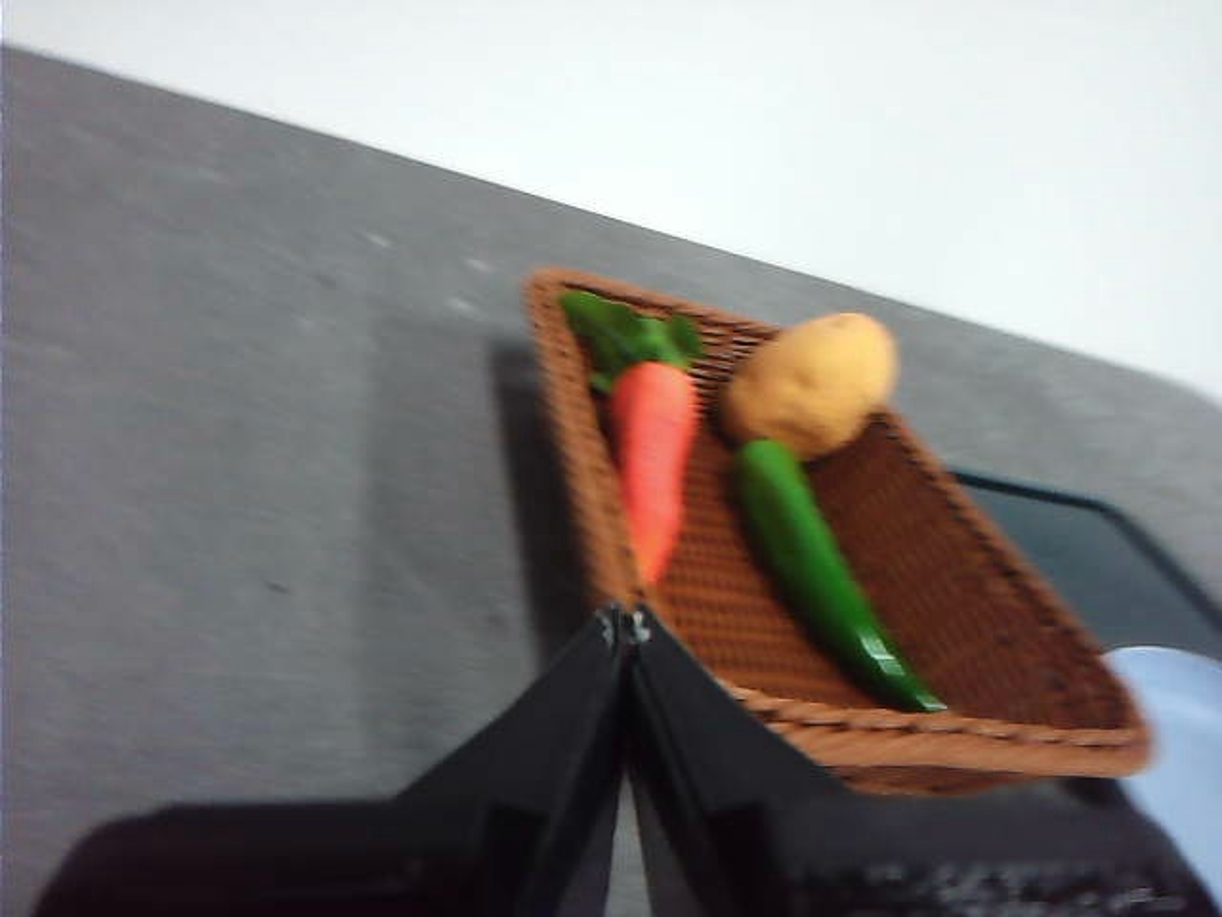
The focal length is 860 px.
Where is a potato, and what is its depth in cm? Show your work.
Pixel: (808, 390)
Opposite edges: (762, 344), (862, 426)
Size in pixels = sqrt((862 - 762)^2 + (426 - 344)^2) = 129 px
Actual size: about 6.4 cm
Distance = focal length * actual size / size in pixels = 860 * 6.4 / 129 = 42.7 cm
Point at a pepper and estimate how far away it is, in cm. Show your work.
Pixel: (795, 543)
Opposite edges: (794, 606), (850, 573)
Size in pixels = sqrt((850 - 794)^2 + (606 - 573)^2) = 65 px
Actual size: about 2.6 cm
Distance = focal length * actual size / size in pixels = 860 * 2.6 / 65 = 34.4 cm
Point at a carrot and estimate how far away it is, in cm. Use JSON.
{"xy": [642, 354], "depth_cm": 42.8}
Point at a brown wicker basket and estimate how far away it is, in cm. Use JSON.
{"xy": [1033, 696], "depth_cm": 31.6}
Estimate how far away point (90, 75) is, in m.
0.611
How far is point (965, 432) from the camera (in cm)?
64.0
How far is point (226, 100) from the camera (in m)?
0.677
